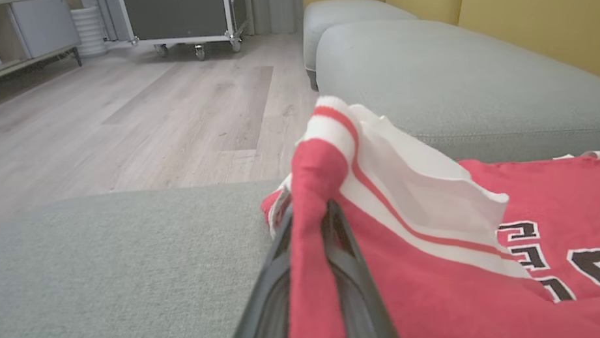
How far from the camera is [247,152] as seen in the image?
3.795 feet

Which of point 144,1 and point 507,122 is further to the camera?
point 144,1

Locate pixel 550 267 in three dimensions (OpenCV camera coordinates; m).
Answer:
(0.153, 0.060, 0.182)

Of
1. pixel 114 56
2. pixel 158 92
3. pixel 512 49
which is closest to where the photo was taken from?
pixel 512 49

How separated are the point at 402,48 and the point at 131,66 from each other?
2161 mm

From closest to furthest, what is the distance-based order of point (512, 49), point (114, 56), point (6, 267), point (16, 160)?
1. point (6, 267)
2. point (512, 49)
3. point (16, 160)
4. point (114, 56)

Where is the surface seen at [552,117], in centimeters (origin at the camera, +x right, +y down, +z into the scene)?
(39.6, -8.1, 47.9)

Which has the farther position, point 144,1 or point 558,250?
point 144,1

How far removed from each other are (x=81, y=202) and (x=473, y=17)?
145.8 cm

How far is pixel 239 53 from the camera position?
2.56m

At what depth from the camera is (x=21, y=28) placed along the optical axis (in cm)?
188.4

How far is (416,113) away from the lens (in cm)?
51.0

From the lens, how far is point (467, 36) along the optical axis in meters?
0.94

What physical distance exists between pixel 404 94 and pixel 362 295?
553 mm

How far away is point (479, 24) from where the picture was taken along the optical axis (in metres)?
1.21

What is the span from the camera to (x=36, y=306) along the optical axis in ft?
0.65

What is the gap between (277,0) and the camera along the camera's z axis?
3182 millimetres

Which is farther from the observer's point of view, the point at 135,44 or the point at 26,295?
the point at 135,44

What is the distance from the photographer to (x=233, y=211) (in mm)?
275

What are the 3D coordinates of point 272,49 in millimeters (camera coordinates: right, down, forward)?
(-222, -974, 2647)

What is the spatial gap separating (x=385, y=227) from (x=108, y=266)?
207 millimetres

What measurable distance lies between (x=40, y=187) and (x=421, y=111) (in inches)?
45.34

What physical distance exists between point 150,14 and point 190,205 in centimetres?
237.7
